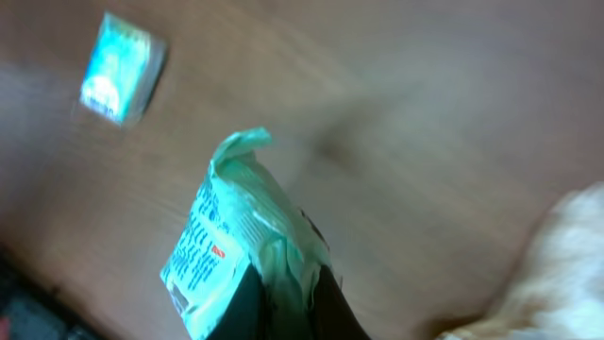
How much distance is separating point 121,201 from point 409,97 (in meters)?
0.30

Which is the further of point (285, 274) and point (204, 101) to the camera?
point (204, 101)

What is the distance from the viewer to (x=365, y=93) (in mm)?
265

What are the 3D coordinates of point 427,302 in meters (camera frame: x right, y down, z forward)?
(0.116, 0.121, 0.275)

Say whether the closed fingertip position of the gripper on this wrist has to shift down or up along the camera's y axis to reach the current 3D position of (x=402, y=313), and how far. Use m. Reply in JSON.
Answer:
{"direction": "down", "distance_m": 0.098}

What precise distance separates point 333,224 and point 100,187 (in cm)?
24.8

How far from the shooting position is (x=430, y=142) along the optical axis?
10.24 inches

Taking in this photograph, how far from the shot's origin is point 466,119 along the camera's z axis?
25.3cm

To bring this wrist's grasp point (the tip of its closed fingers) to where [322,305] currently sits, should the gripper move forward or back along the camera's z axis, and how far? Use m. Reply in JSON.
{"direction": "back", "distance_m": 0.028}

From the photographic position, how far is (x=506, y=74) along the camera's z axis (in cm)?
24.5

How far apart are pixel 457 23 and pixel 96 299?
0.45 meters

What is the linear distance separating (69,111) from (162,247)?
174 millimetres

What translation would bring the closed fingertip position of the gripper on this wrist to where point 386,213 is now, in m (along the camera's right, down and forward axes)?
(0.078, 0.005, 0.178)

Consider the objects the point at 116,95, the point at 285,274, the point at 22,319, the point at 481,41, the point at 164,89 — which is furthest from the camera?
the point at 22,319

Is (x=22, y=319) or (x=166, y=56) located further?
(x=22, y=319)

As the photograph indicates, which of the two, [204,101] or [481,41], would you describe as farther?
[204,101]

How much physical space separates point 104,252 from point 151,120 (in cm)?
15.6

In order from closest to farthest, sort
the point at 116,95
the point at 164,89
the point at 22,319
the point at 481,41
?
the point at 481,41
the point at 116,95
the point at 164,89
the point at 22,319

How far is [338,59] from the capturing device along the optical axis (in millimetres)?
267

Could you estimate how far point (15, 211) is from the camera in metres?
0.35

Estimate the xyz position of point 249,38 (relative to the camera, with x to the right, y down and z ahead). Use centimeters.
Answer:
(-4.5, -11.9, 27.8)

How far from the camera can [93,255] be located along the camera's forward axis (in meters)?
0.33

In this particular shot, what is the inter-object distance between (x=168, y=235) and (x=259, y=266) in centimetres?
26.5

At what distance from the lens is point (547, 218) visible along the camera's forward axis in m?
0.25

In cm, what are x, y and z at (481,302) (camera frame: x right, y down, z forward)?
(16.0, 11.8, 26.7)

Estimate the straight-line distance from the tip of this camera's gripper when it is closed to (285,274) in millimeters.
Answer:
14

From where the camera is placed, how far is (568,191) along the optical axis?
24.6 cm
